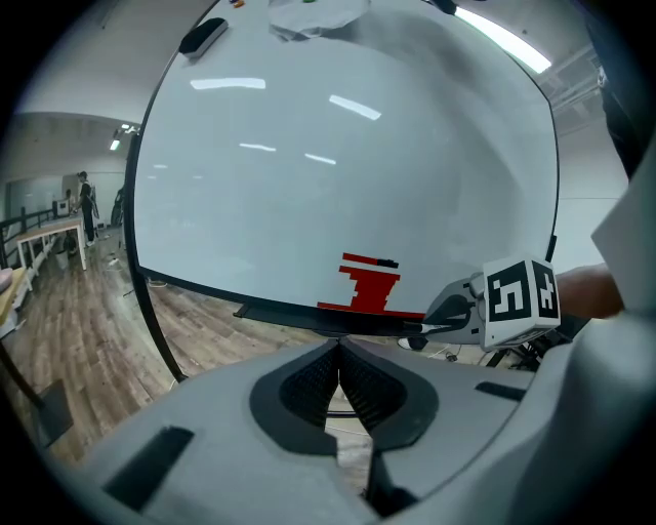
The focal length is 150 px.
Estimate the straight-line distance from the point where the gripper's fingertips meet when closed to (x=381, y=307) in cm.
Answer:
18.0

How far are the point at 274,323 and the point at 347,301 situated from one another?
127 millimetres

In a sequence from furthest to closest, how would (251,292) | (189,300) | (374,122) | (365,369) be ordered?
(189,300), (251,292), (374,122), (365,369)

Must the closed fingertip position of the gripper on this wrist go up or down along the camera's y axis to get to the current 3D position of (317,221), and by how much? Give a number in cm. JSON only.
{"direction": "up", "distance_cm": 11.3}

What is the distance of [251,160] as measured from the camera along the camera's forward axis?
0.19 m

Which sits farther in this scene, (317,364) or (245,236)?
(245,236)

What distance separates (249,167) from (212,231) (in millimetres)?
120

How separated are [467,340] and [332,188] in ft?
0.94

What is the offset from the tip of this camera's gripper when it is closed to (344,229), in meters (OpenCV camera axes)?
(0.012, -0.103, 0.116)

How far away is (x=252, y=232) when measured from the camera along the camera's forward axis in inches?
8.74

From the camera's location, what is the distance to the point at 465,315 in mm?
181

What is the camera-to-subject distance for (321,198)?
211 millimetres

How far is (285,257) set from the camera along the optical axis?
0.24 m

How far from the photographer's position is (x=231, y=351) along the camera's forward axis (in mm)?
916

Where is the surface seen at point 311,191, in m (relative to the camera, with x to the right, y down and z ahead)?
(-0.029, -0.102, 0.208)

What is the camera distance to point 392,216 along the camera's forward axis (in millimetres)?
221

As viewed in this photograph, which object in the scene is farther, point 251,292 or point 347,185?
point 251,292

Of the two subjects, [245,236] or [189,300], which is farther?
[189,300]

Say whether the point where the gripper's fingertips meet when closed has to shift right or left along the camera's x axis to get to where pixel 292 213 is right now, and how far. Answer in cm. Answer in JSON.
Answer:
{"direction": "left", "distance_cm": 6.5}

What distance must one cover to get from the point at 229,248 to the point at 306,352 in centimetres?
22.4

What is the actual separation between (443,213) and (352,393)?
278mm

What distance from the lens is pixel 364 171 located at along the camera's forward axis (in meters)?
0.20

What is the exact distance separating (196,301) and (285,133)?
71.39 inches

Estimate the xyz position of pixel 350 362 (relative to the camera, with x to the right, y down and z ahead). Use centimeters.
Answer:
(1.2, 6.6, 9.2)

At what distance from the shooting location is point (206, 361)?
797mm

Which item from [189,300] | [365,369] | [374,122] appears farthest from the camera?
[189,300]

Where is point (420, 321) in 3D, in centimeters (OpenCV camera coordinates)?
(18.2, 12.0, 28.1)
